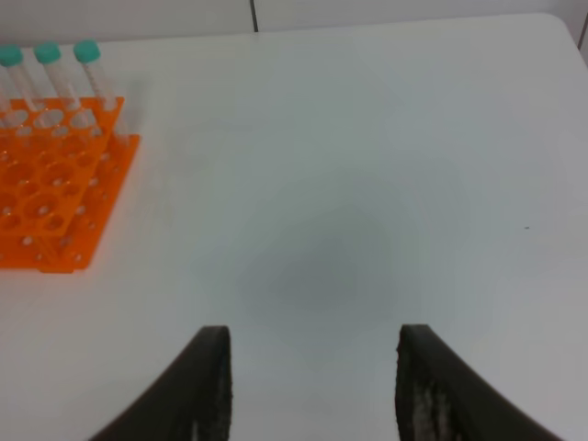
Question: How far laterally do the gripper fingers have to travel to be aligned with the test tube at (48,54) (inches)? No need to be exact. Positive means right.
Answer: -8

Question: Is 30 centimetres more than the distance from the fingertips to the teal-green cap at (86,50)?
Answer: No.

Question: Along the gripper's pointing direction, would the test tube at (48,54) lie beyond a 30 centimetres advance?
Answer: Yes.

